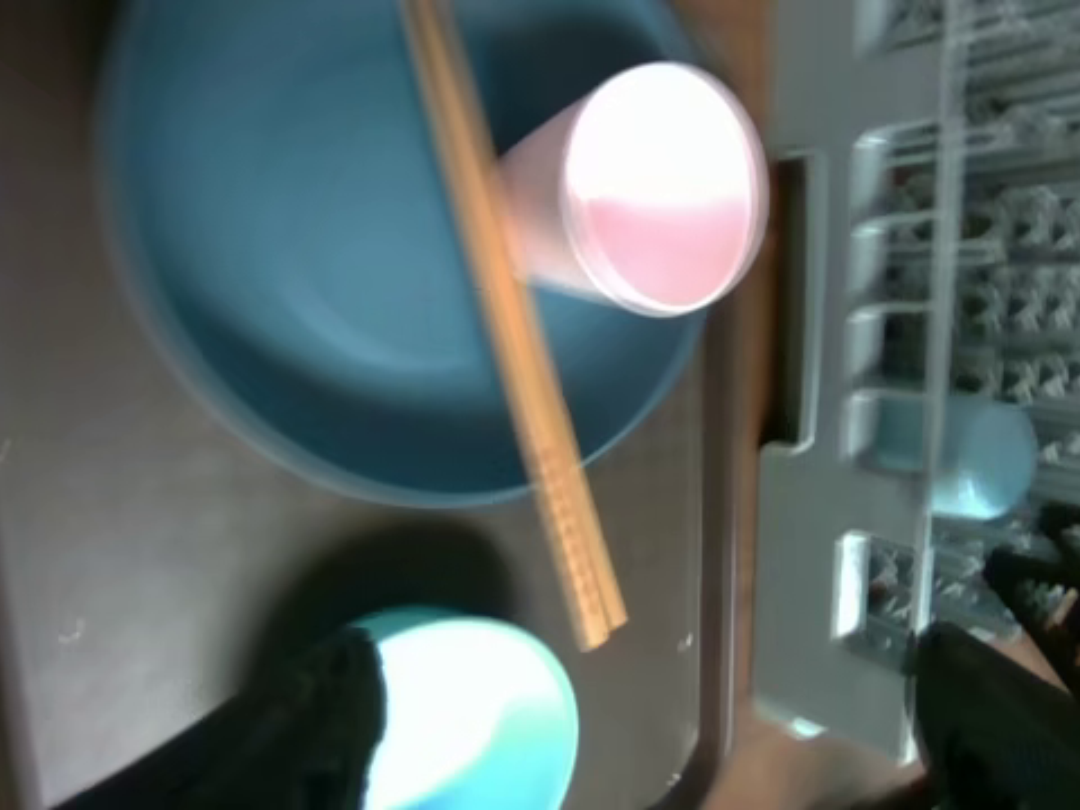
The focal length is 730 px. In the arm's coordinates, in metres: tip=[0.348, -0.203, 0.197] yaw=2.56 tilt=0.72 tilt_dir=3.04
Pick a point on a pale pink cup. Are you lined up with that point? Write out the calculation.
Pale pink cup: pixel (637, 187)
Where the gripper would land, going straight down: (315, 456)
Offset right in the image ≈ 0.095 m
Offset up in the image ≈ 0.083 m
Image right, in the arm's axes = (cos(yaw), sin(yaw)) = (cos(2.56), sin(2.56)) = (-0.836, 0.549)
Image up, in the arm's axes = (-sin(yaw), cos(yaw)) = (-0.549, -0.836)
Move = offset right × image right + offset up × image up = 0.095 × (-0.836, 0.549) + 0.083 × (-0.549, -0.836) = (-0.125, -0.017) m
Goal = tip + move = (0.348, -0.203) + (-0.125, -0.017) = (0.223, -0.220) m
Length of the move = √((-0.125)² + (-0.017)²) = 0.126 m
Lined up (within 0.02 m)? 0.126 ≥ 0.02, so no
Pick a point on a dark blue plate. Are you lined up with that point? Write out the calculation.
Dark blue plate: pixel (282, 221)
Where the gripper would land, going straight down: (315, 456)
Offset right in the image ≈ 0.005 m (as if seen from straight overhead; perspective puts the point's pixel left of the landing spot)
Offset up in the image ≈ 0.071 m
Image right, in the arm's axes = (cos(yaw), sin(yaw)) = (cos(2.56), sin(2.56)) = (-0.836, 0.549)
Image up, in the arm's axes = (-sin(yaw), cos(yaw)) = (-0.549, -0.836)
Move = offset right × image right + offset up × image up = 0.005 × (-0.836, 0.549) + 0.071 × (-0.549, -0.836) = (-0.043, -0.057) m
Goal = tip + move = (0.348, -0.203) + (-0.043, -0.057) = (0.305, -0.260) m
Length of the move = √((-0.043)² + (-0.057)²) = 0.071 m
Lined up (within 0.02 m)? 0.071 ≥ 0.02, so no
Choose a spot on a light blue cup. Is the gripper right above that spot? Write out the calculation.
Light blue cup: pixel (482, 716)
Where the gripper would land, going straight down: (315, 456)
Offset right in the image ≈ 0.070 m
Offset up in the image ≈ -0.128 m
Image right, in the arm's axes = (cos(yaw), sin(yaw)) = (cos(2.56), sin(2.56)) = (-0.836, 0.549)
Image up, in the arm's axes = (-sin(yaw), cos(yaw)) = (-0.549, -0.836)
Move = offset right × image right + offset up × image up = 0.070 × (-0.836, 0.549) + (-0.128) × (-0.549, -0.836) = (0.012, 0.145) m
Goal = tip + move = (0.348, -0.203) + (0.012, 0.145) = (0.360, -0.058) m
Length of the move = √(0.012² + 0.145²) = 0.145 m
Lined up (within 0.02 m)? 0.145 ≥ 0.02, so no
